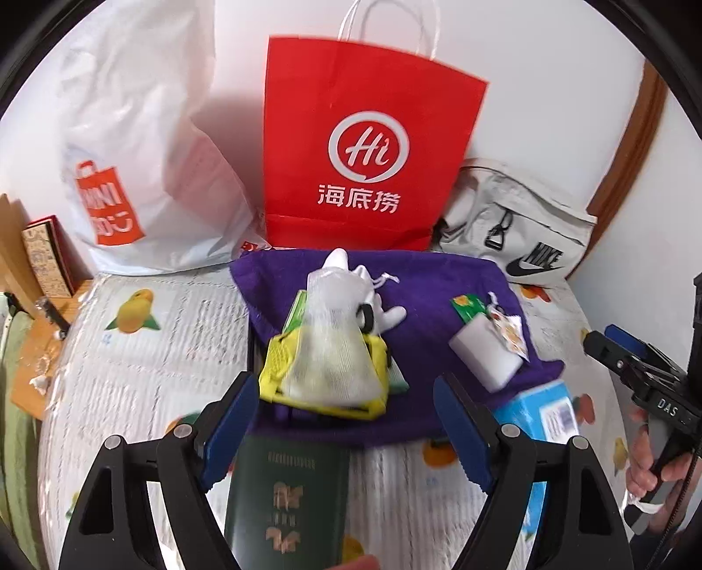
I need to know which is nearer the camera, the dark green box at <285, 495> or the white sponge at <482, 350>.
The dark green box
Which is closest to the camera between the orange-print packet at <509, 327> and the purple towel at <420, 285>?
The orange-print packet
What's the distance from my viewpoint to the yellow bag at <276, 373> (centimeters)?
20.1 cm
What's the range from the camera to the spot at pixel <494, 457> (centimeters)?
6.2 cm
Please estimate how far the white sponge at <482, 350> lies from the orange-print packet at <509, 327>. In centimeters, please.
4.8 cm
How far into the scene is the red paper bag at <363, 145>, counting from the camera (centimeters)?
24.7 cm
